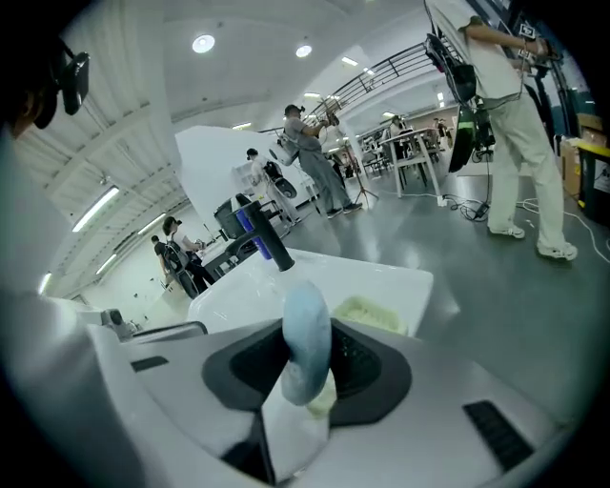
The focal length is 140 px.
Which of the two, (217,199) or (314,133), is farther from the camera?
(217,199)

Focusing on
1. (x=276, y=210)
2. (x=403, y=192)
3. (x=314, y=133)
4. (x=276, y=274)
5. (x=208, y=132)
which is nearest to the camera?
(x=276, y=274)

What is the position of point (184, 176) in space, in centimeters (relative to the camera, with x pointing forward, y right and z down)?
(228.9, -256.7, -146.0)

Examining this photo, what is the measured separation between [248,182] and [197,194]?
4.304 ft

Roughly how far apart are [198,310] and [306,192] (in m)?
4.85

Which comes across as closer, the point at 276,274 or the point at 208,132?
the point at 276,274

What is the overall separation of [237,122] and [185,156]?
566.5 centimetres

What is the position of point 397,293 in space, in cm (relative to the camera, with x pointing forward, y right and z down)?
(17.3, 12.4, 6.4)

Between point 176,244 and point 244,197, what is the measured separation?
3.757 ft

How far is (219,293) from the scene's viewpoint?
1.490 ft

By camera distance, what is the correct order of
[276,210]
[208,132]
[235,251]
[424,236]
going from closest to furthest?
[235,251]
[424,236]
[276,210]
[208,132]

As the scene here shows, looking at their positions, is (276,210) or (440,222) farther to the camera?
(276,210)

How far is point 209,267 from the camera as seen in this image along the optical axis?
3.873 ft

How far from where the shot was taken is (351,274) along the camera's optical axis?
0.25 meters

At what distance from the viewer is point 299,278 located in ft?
1.05

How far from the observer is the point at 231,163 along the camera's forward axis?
3.08m

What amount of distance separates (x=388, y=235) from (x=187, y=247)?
2.34 meters

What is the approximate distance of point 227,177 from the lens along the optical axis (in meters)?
3.02

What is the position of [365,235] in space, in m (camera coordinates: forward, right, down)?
(1.324, 0.558, -0.103)

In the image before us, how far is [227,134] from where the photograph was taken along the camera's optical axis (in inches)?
118.03

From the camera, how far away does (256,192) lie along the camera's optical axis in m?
3.53

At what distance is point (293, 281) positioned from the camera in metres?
0.32

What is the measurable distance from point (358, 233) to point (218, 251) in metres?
1.45
